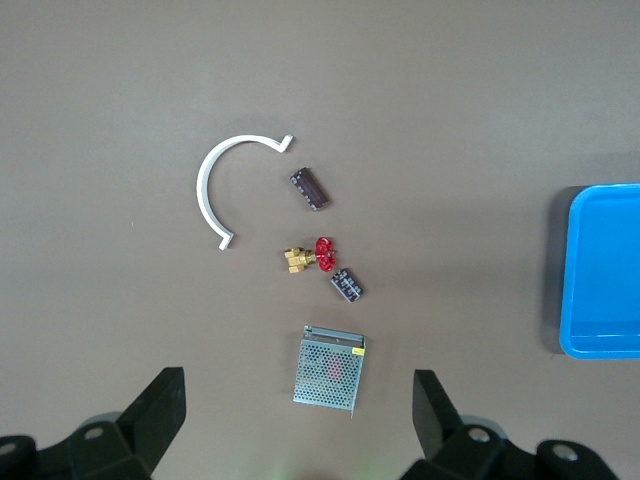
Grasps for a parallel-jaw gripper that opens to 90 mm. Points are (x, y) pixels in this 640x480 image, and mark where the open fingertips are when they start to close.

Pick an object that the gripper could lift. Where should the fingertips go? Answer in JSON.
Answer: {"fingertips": [[298, 198], [323, 178]]}

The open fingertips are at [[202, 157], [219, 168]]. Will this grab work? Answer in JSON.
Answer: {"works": true}

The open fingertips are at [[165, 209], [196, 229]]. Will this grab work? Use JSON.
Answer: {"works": false, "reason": "misses"}

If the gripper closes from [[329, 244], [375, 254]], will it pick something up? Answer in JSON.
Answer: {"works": false, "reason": "finger_hits_object"}

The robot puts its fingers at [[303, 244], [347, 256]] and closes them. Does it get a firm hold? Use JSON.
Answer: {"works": true}

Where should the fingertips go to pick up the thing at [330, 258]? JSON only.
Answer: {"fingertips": [[311, 253], [339, 250]]}

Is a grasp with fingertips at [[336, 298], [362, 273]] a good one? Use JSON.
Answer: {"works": true}

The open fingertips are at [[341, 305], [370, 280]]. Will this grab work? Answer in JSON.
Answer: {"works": true}

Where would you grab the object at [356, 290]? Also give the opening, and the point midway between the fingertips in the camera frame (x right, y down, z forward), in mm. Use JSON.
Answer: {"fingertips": [[335, 292], [359, 273]], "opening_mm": 48, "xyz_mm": [38, 60, 608]}

